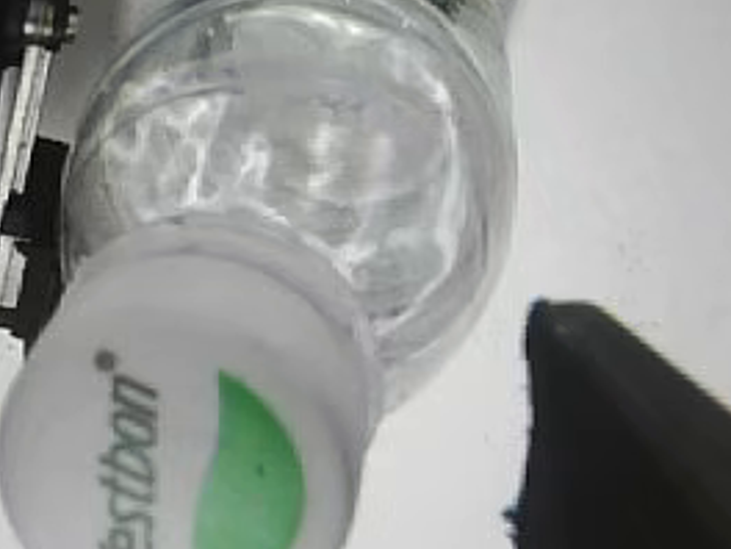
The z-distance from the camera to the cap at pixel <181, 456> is 11.3 centimeters.
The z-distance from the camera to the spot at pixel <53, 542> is 11.7 centimeters.
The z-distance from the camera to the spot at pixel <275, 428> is 11.2 centimeters.
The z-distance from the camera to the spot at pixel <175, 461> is 11.3 centimeters.
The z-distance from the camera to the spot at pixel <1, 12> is 19.1 centimeters.
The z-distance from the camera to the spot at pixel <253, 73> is 17.0 centimeters.
